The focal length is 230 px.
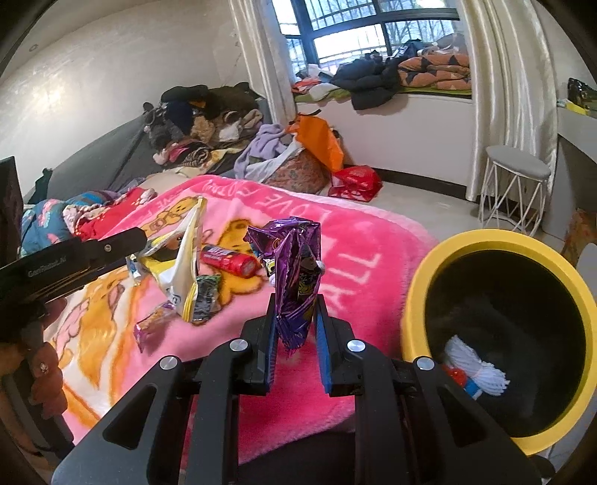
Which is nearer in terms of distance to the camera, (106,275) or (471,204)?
(106,275)

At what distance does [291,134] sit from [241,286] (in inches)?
56.36

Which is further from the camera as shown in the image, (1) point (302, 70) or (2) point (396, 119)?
(1) point (302, 70)

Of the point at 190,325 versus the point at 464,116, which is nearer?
the point at 190,325

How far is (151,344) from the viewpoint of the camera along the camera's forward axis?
0.220 meters

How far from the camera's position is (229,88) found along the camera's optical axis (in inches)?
63.46

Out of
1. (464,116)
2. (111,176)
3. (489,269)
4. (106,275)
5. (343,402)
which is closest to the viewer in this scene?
(343,402)

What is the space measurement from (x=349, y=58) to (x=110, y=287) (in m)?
2.531

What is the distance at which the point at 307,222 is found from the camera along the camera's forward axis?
0.130 meters

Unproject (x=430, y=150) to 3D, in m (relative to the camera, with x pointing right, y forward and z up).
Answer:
(0.822, 1.153, 0.585)

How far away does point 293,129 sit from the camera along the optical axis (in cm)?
145.2

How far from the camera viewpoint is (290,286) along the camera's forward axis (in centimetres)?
11.3

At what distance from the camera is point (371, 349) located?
76 millimetres

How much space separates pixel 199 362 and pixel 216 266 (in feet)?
0.843

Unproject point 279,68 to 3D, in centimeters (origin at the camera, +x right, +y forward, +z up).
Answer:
(-14.0, 143.2, 141.8)

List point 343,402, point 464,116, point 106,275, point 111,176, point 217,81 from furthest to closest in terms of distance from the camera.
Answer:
point 217,81, point 111,176, point 464,116, point 106,275, point 343,402

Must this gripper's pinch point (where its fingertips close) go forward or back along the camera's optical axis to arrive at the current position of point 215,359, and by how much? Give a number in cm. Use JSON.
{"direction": "back", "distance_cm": 6.0}

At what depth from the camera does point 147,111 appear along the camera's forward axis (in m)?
1.531

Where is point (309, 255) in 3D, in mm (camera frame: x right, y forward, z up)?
(7, 126, -6)

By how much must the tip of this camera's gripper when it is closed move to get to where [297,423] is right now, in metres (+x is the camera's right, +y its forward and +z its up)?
(-0.001, 0.013, -0.106)

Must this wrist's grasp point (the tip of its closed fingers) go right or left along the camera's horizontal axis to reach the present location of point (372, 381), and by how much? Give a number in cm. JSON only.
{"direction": "right", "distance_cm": 2.3}

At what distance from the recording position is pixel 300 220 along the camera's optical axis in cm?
13.5

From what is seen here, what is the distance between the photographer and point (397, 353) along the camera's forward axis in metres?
0.181

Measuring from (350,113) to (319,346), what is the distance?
1670 millimetres

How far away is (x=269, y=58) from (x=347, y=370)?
1982 mm

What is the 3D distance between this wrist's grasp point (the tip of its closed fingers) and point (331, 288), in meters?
0.128

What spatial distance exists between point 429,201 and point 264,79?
151.8 centimetres
